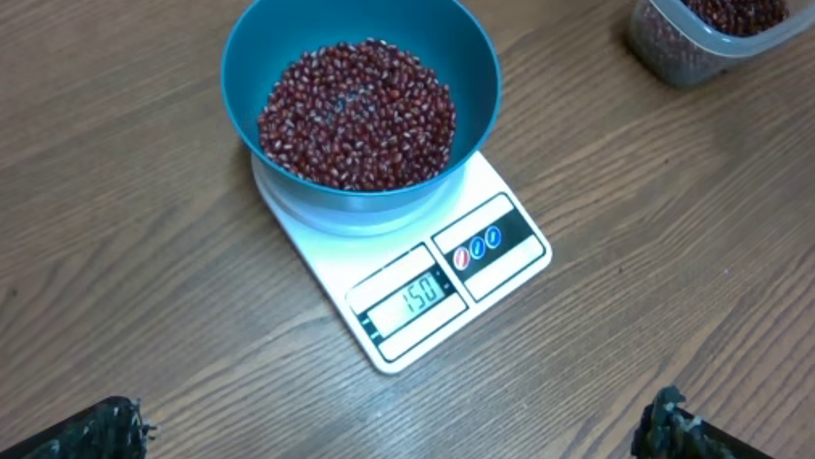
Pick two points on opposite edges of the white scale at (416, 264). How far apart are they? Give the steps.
Physical span ≈ 14.8 cm
Edge pixels: (315, 272), (483, 158)
Span in the image = √((483 − 315)² + (272 − 158)²) = 203 px
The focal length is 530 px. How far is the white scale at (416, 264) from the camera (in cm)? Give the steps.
Depth = focal length × physical span ÷ span in the image = 530 × 14.8 ÷ 203 = 38.6 cm
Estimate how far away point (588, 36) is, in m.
0.474
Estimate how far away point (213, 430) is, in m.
0.325
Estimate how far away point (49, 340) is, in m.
0.335
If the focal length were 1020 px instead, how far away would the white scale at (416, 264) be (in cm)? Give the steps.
Depth = focal length × physical span ÷ span in the image = 1020 × 14.8 ÷ 203 = 74.4 cm
